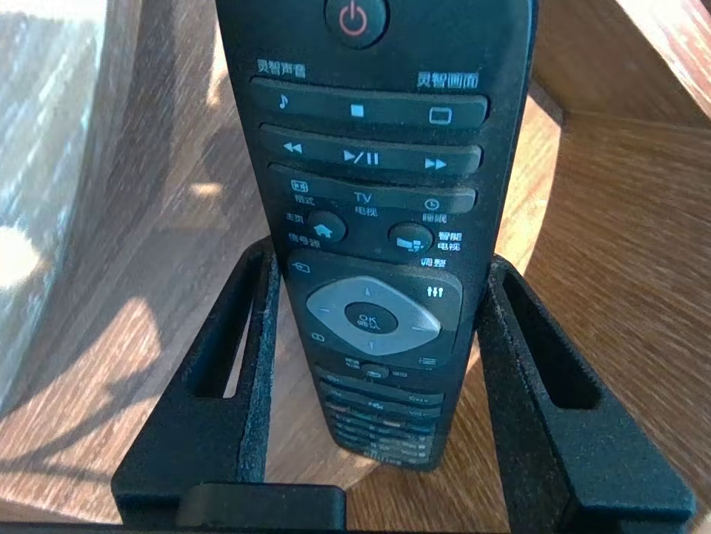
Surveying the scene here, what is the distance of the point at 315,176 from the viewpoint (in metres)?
0.085

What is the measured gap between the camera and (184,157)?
6.23 inches

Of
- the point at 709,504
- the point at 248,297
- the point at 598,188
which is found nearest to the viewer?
the point at 248,297

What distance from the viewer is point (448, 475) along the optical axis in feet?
0.663

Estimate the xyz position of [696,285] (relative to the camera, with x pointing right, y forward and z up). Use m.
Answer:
(0.095, 0.138, -0.005)

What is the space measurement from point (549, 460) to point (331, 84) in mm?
61

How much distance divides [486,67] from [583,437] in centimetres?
5.2

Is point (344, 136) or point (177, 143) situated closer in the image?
point (344, 136)

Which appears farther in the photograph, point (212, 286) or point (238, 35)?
point (212, 286)

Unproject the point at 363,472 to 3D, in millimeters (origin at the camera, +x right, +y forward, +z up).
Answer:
(4, 230, -98)

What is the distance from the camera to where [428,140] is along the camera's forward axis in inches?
2.89

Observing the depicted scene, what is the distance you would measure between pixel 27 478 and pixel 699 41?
261 millimetres

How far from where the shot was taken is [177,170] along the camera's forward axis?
0.522 feet

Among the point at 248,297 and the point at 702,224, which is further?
the point at 702,224

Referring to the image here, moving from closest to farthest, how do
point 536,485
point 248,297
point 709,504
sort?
1. point 536,485
2. point 248,297
3. point 709,504

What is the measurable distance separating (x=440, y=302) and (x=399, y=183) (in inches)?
1.16

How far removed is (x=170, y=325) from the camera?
17.7cm

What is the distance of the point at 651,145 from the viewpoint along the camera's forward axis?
0.485 feet

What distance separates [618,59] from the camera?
12.6 cm

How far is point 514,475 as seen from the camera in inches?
3.18

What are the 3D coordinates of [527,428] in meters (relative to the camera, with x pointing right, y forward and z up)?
(0.026, 0.075, -0.025)

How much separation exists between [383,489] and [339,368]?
0.120 m

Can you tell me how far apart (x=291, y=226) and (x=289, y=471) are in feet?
0.524
